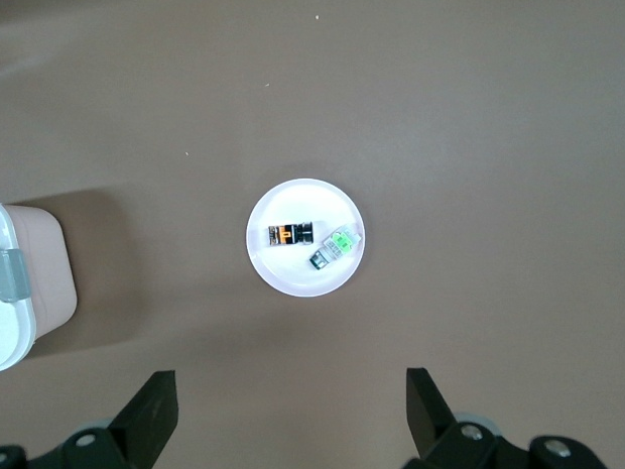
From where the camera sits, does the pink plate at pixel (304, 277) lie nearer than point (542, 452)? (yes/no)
no
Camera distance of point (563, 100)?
about 59.3 cm
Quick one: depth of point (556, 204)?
about 60.3 cm
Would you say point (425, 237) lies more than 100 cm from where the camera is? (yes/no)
no
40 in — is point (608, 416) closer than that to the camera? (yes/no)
yes
